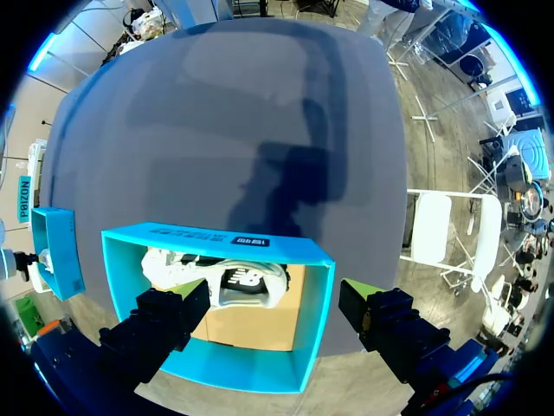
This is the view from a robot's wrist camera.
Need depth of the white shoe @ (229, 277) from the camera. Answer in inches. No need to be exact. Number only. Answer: 12
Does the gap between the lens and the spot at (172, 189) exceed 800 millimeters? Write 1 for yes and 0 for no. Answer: 0
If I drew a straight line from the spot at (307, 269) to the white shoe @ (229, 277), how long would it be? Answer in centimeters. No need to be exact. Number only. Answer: 15
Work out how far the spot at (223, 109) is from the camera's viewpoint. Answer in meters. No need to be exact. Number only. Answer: 0.33
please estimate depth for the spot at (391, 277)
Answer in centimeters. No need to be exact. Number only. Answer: 36
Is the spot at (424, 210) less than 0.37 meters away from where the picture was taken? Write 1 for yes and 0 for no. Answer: 0
